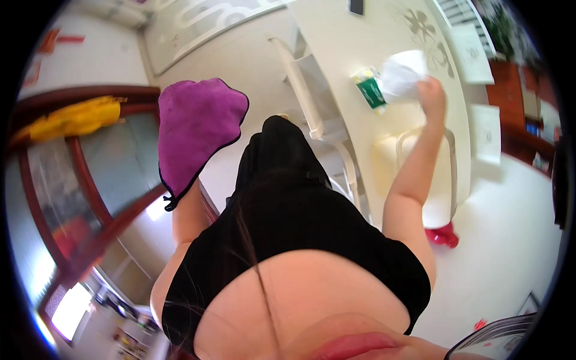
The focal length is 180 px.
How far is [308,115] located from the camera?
0.488 m

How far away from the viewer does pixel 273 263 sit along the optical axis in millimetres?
194

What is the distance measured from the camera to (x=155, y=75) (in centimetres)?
115.0

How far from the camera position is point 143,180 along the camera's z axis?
3.344ft

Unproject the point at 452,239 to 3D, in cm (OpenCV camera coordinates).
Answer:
(80.6, 26.1, 57.1)

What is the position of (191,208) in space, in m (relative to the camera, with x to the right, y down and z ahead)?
(-0.181, 0.046, 0.323)

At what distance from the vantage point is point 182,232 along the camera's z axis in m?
0.325

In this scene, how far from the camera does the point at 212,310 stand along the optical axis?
0.143 meters

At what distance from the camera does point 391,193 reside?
0.388 meters

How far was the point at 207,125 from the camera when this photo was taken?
0.305 metres

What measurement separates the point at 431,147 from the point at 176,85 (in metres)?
0.522

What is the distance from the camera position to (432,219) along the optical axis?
508 mm

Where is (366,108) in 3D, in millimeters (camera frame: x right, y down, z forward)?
(303, -287, 591)

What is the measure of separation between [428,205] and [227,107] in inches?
27.50
